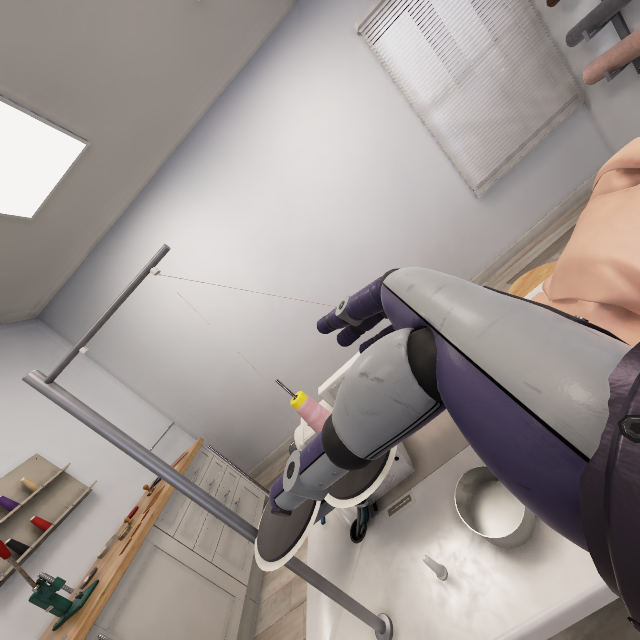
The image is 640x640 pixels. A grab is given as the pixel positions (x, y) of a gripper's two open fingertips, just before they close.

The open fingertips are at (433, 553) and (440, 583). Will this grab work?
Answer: Yes

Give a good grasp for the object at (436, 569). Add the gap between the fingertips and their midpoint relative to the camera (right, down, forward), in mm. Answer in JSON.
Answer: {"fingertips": [[429, 581], [442, 554]], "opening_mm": 45, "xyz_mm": [194, 414, 413]}

